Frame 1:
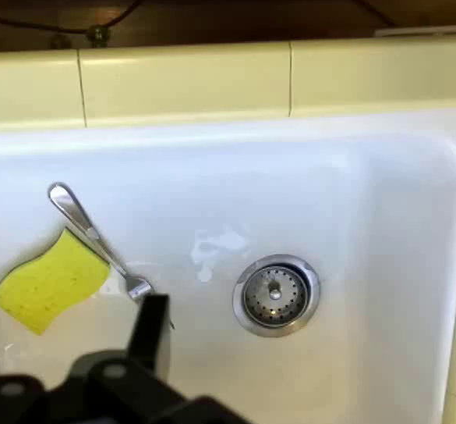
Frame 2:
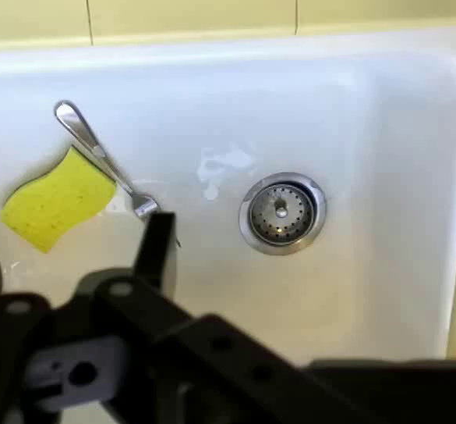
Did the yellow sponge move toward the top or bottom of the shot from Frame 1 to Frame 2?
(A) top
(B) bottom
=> (A)
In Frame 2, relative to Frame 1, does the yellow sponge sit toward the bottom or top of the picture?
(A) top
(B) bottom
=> (A)
